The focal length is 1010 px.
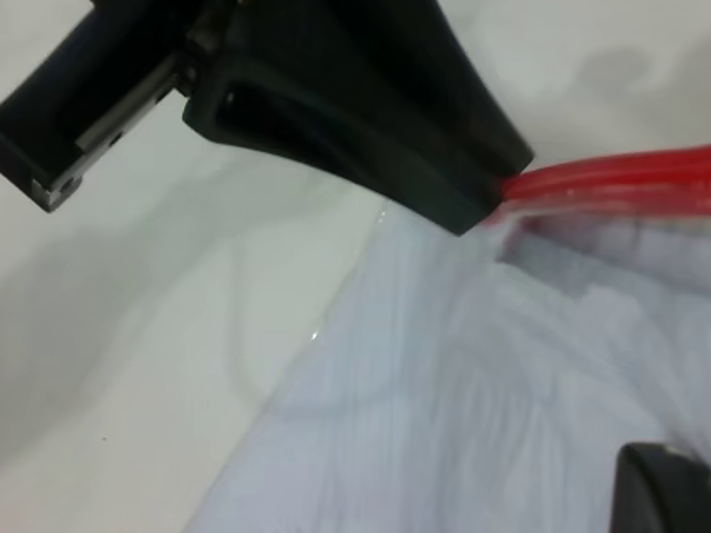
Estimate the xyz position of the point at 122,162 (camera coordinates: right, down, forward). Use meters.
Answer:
(-0.119, -0.053, 0.514)

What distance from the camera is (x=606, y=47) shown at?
0.37m

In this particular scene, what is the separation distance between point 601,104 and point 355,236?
10.4cm

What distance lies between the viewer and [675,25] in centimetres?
35.4

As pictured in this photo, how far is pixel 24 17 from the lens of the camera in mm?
655

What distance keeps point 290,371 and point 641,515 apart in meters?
0.28

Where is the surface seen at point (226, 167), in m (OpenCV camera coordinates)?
(-0.059, -0.045, 0.464)

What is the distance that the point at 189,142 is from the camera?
1.603 ft

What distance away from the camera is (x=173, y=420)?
0.41 metres

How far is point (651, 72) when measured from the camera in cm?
35.0

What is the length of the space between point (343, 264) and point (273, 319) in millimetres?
37

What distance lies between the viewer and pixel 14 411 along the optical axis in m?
0.48

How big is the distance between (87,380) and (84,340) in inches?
0.89

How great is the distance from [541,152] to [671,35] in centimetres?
5.8

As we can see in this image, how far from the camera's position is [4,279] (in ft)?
1.75

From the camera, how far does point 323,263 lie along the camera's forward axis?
401mm

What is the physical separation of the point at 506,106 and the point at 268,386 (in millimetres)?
139

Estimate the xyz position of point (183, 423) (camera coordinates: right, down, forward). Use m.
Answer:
(-0.069, 0.063, 0.408)
